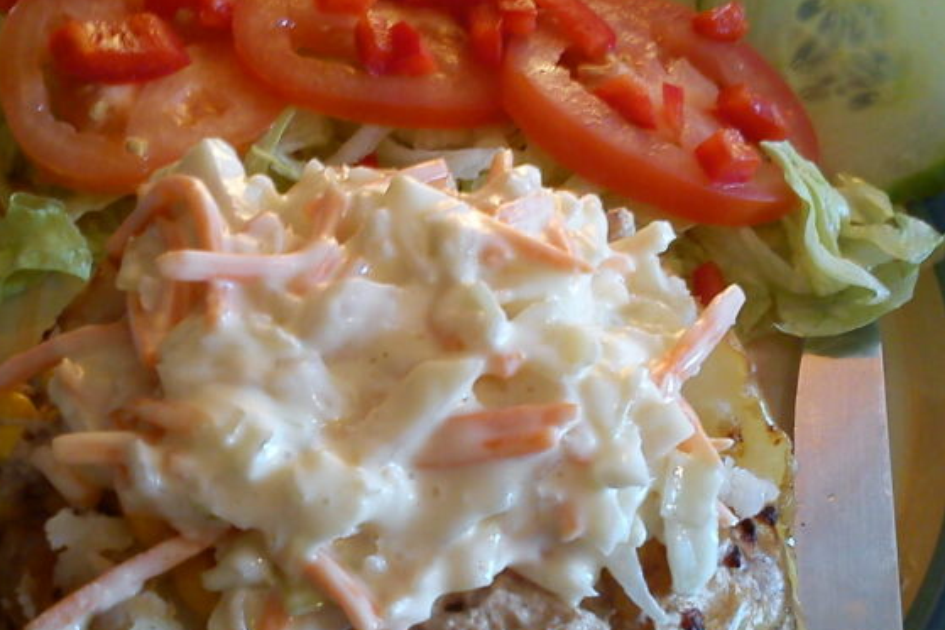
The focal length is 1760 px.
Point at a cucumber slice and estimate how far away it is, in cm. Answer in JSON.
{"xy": [874, 41], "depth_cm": 30.1}
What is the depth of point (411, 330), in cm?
21.6
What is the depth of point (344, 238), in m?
0.222
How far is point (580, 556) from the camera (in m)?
0.212
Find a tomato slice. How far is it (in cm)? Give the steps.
Pixel: (631, 144)
Edge pixels: (509, 49), (810, 157)
Apparent span = √((810 - 509)² + (157 - 49)²) = 320 px
Actual span ≈ 5.2 cm
Distance from the camera = focal length · actual span / apparent span = 1760 · 5.2 / 320 = 28.6 cm
